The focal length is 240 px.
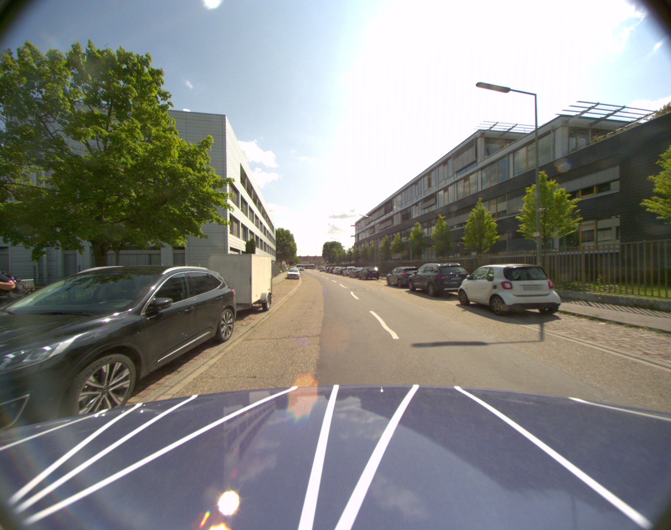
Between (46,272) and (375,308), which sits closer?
(375,308)

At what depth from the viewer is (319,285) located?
19583 mm

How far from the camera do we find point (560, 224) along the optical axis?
1088 centimetres

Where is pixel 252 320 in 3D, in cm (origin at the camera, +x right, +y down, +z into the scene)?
(-275, 173, 767)

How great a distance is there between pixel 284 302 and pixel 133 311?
8.53 meters

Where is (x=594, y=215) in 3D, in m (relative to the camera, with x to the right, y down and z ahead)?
(17.60, -3.54, 16.09)

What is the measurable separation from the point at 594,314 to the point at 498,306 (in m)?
2.66

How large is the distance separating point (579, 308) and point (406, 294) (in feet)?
22.8

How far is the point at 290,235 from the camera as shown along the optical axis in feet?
259

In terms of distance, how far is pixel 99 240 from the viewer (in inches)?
287

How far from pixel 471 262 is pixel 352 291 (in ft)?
25.8

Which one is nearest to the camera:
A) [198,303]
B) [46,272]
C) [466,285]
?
[198,303]

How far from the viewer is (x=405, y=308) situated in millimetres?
9043

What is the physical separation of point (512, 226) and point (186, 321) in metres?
26.7

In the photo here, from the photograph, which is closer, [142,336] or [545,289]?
[142,336]

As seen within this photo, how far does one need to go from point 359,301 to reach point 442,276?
402cm

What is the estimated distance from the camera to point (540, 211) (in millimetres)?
9545

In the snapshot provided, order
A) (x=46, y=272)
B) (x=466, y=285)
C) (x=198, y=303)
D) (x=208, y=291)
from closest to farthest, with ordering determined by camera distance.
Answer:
(x=198, y=303) → (x=208, y=291) → (x=466, y=285) → (x=46, y=272)

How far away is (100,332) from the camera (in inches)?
104

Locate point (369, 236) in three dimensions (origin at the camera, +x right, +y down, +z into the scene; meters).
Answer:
(9.20, -8.93, 67.49)

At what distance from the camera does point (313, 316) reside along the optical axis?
7963 mm

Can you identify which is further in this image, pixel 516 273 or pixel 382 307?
pixel 382 307

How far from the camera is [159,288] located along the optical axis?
11.1 ft
